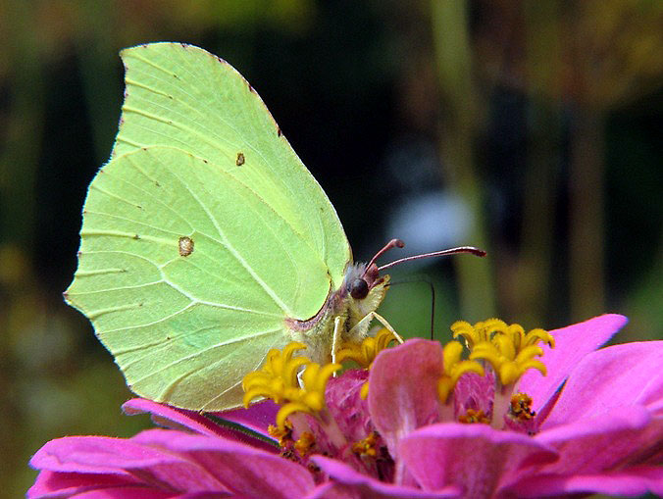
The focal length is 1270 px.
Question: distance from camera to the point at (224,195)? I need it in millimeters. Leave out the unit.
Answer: 116

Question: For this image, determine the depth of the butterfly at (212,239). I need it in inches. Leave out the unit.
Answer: 4.5

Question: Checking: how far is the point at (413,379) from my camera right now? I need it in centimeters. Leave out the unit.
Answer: 8.8

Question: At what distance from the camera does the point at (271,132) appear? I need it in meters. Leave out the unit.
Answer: 0.113

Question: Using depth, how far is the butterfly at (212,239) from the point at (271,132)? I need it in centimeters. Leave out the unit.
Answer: 1.1

